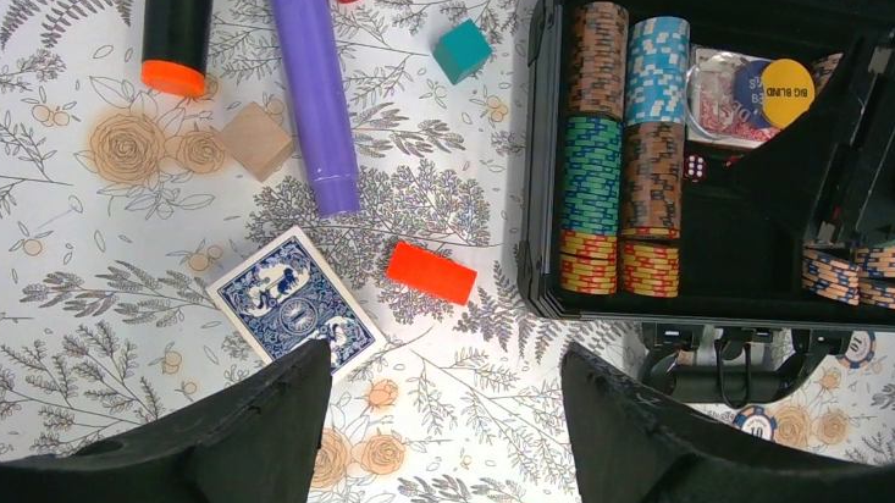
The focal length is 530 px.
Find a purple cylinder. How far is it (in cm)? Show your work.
Position in the image: (320, 149)
Opposite edges: (292, 102), (343, 93)
Size in pixels = √((343 − 292)² + (102 − 93)²) = 52 px
Actual size ≈ 3.0 cm
Distance from the camera = focal length × actual size / size in pixels = 530 × 3.0 / 52 = 30.6 cm
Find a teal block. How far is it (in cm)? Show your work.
Position in the image: (464, 49)
Opposite edges: (441, 65), (484, 37)
Size in pixels = √((484 − 441)² + (65 − 37)²) = 51 px
Actual size ≈ 3.2 cm
Distance from the camera = focal length × actual size / size in pixels = 530 × 3.2 / 51 = 33.3 cm
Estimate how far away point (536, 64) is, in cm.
33.9
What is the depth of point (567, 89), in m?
0.333
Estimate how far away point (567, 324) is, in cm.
36.9
